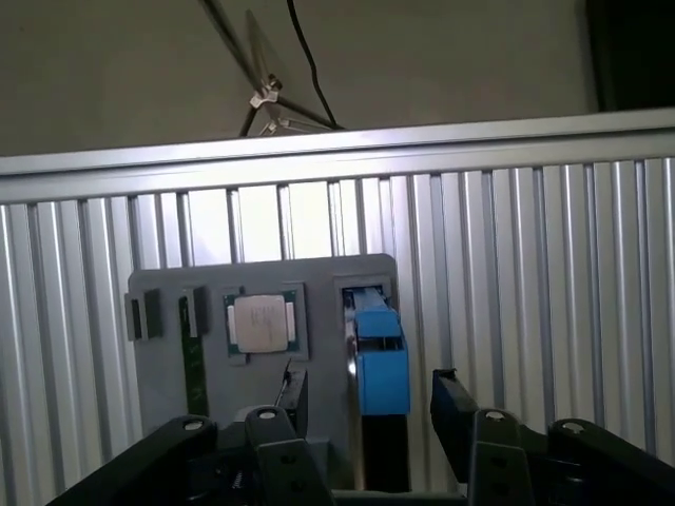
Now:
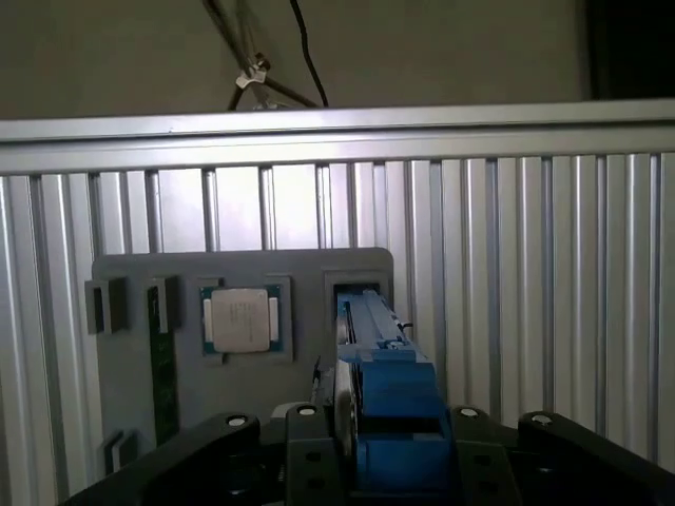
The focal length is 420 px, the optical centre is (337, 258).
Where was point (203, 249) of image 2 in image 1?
[228, 261]
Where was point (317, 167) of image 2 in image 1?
[329, 183]
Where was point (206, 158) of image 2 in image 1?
[228, 180]
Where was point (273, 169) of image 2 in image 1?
[289, 186]
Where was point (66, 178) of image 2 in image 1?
[109, 201]
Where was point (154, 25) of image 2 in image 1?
[171, 53]
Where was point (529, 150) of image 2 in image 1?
[521, 161]
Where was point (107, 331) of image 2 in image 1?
[144, 338]
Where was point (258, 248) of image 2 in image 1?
[278, 258]
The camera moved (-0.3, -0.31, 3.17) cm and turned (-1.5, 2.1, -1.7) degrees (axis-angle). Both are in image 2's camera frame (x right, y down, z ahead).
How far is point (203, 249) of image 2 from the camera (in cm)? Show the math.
Same point in image 1: (228, 261)
Lens distortion: small
Without the rotation = (228, 261) rotated by (1.5, -2.1, 1.7) degrees = (211, 246)
Shift in x = 211 - 203 = 8 px, too small to triangulate
Estimated depth ≈ 29.1 cm
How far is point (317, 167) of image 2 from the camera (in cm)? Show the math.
Same point in image 1: (329, 183)
Lens distortion: small
Without the rotation = (329, 183) rotated by (1.5, -2.1, 1.7) degrees = (316, 171)
Shift in y = 171 - 167 = 4 px, too small to triangulate
Estimated depth ≈ 29.6 cm
